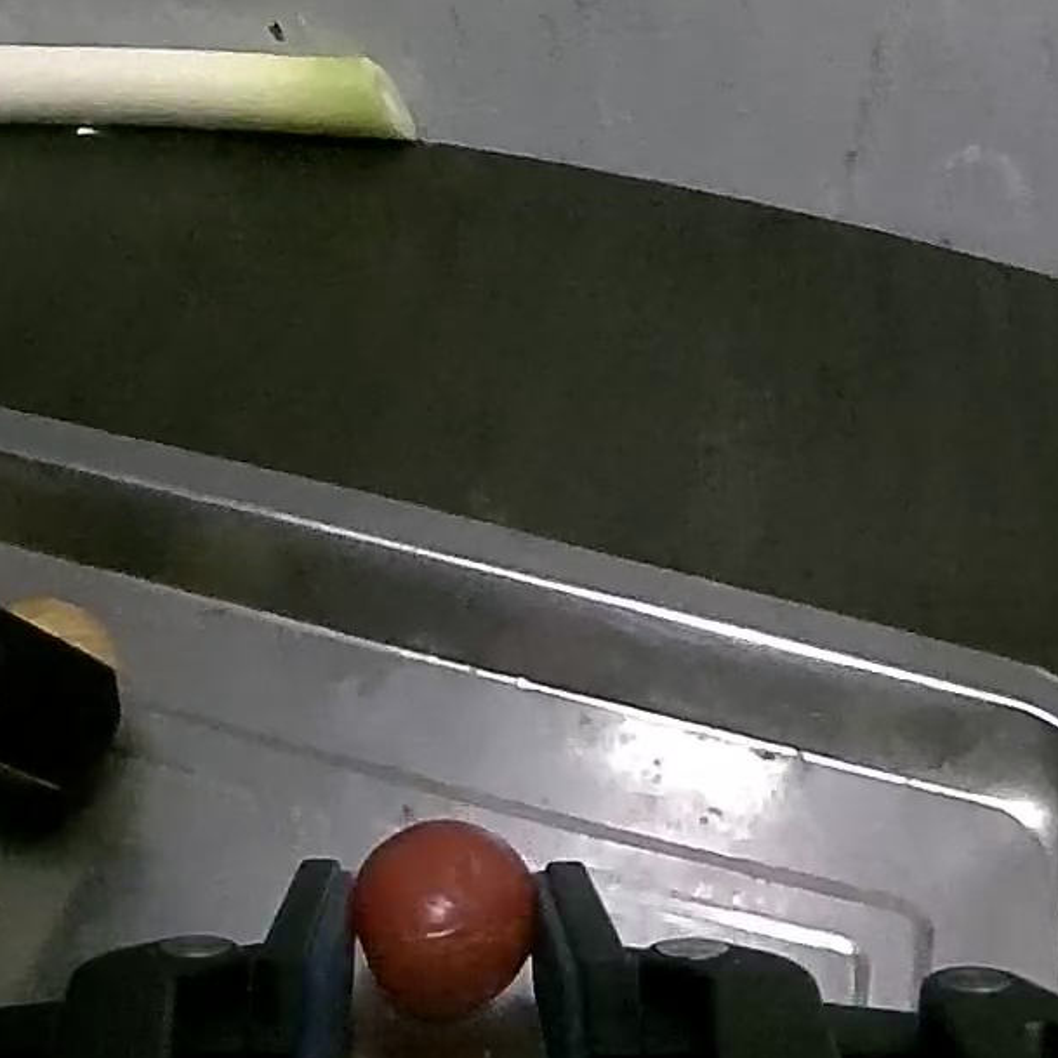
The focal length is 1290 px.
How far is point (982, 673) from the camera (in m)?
0.179
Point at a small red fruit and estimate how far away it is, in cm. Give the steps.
Pixel: (442, 916)
Opposite edges: (443, 817), (443, 1027)
Span in the image = 1027 − 817 = 210 px
Physical span ≈ 2.2 cm
Depth = focal length × physical span ÷ span in the image = 1290 × 2.2 ÷ 210 = 13.5 cm
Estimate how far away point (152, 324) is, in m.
0.264
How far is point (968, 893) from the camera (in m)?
0.172
